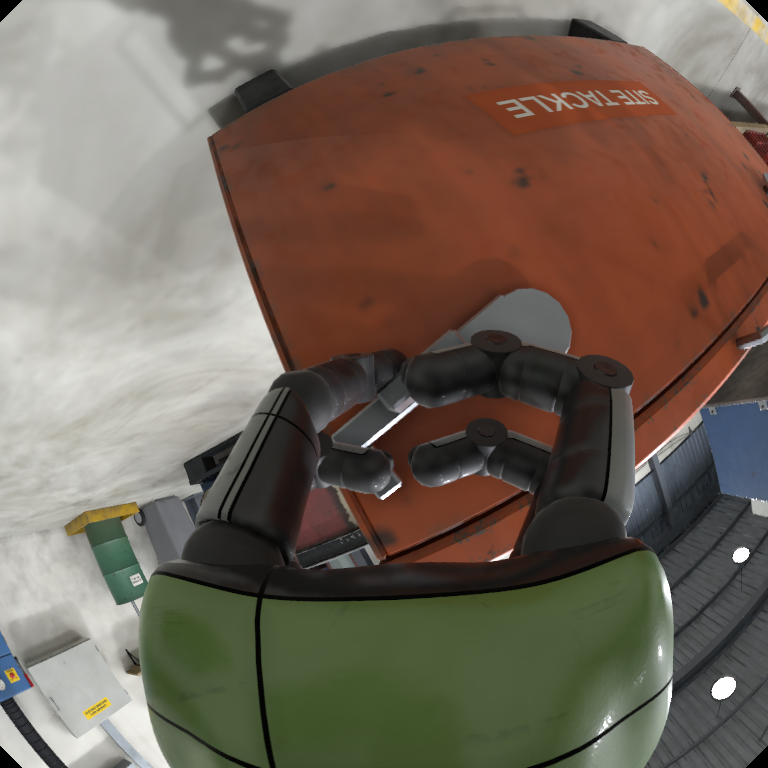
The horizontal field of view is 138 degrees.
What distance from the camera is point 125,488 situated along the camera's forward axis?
1623 millimetres

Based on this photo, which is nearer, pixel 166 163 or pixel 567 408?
pixel 567 408

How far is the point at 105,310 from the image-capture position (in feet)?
1.489

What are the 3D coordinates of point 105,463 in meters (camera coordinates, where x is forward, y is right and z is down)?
(1.085, -1.345, 0.384)

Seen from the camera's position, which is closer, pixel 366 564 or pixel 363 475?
pixel 363 475

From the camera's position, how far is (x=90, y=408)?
681 millimetres

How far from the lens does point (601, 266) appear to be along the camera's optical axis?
0.162 meters

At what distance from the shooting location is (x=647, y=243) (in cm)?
15.8

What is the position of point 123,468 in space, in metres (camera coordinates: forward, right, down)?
(1.278, -1.416, 0.459)

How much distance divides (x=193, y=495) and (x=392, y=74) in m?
4.331

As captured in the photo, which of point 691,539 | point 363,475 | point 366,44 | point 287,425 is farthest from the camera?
point 691,539

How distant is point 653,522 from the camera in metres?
6.233

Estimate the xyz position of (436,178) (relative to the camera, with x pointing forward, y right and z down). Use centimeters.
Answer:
(18.5, 3.6, -14.1)

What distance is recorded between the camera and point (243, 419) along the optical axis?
1.620 metres

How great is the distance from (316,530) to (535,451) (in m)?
1.648

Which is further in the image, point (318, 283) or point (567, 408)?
point (318, 283)

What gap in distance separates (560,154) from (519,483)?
24.5 centimetres

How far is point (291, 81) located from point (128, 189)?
10.82 inches

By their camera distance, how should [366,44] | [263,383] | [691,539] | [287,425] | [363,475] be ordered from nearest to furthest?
[287,425], [363,475], [366,44], [263,383], [691,539]

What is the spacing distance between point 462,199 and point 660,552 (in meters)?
11.208

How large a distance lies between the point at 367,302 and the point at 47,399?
959mm

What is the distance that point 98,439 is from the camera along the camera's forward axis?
864 mm

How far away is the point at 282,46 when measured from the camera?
0.715 feet
